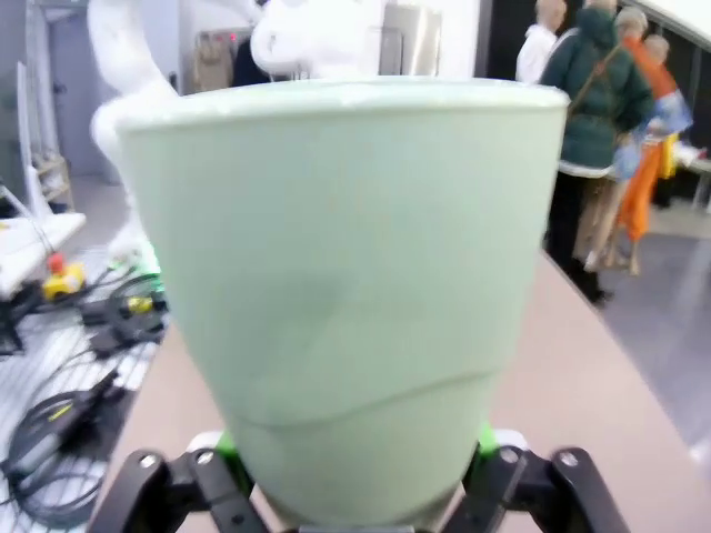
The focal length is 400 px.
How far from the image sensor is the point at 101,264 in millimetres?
846

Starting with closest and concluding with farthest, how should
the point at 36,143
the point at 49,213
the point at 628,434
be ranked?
the point at 628,434 → the point at 49,213 → the point at 36,143

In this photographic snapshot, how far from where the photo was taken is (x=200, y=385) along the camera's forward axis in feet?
1.286

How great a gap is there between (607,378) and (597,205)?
187.6 cm

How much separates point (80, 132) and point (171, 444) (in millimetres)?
4865

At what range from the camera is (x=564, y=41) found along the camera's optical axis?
134.3 cm

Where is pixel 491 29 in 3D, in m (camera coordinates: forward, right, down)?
(3.289, 1.314, -2.489)

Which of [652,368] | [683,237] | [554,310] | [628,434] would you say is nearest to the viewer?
[628,434]

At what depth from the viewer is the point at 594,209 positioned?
1936 mm

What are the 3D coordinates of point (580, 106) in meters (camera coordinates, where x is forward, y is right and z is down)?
(1.458, 0.967, -0.766)

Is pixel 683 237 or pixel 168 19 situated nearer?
pixel 168 19

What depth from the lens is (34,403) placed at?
0.488m

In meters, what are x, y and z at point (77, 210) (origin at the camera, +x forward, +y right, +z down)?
(3.118, -2.645, -0.672)

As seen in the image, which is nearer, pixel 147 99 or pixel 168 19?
pixel 147 99

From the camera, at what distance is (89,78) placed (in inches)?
130.64

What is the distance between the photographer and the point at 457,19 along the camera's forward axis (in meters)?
3.264

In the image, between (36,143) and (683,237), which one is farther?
(683,237)

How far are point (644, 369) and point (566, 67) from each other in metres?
1.470

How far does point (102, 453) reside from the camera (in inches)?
17.14

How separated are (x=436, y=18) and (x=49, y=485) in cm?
418.6

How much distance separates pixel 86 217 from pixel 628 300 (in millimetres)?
4244

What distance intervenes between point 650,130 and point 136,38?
2.249 meters

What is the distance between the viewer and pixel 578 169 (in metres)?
1.546
